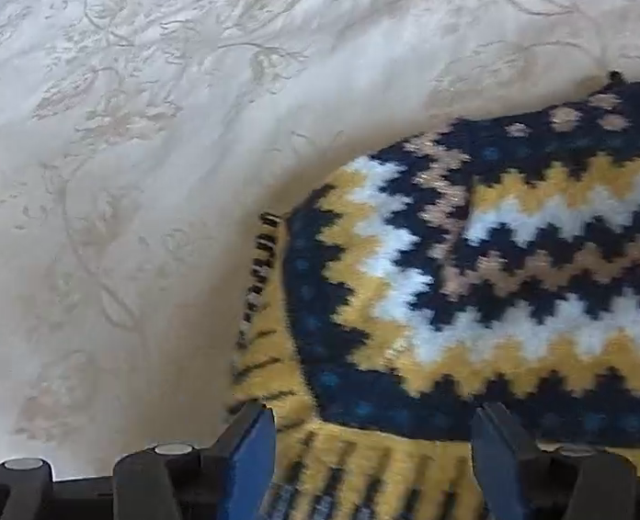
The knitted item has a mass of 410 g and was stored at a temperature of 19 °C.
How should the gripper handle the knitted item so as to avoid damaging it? Grip it gently, without snagging the yarn.
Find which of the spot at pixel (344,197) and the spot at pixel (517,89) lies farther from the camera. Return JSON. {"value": "spot at pixel (517,89)"}
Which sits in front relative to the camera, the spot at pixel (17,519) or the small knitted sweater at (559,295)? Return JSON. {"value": "spot at pixel (17,519)"}
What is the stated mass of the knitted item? 410 g
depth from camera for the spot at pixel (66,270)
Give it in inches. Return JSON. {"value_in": 14.6}
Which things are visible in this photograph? A patterned knitted item, a pale floral fabric and a pair of gripper jaws are visible.
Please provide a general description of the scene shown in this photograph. A patterned knitted item in navy, yellow, white and pinkish beige lies on a pale fabric surface with a faint floral design. The two dark jaws of a gripper, with blue inner faces, are visible along the bottom edge of the photograph.
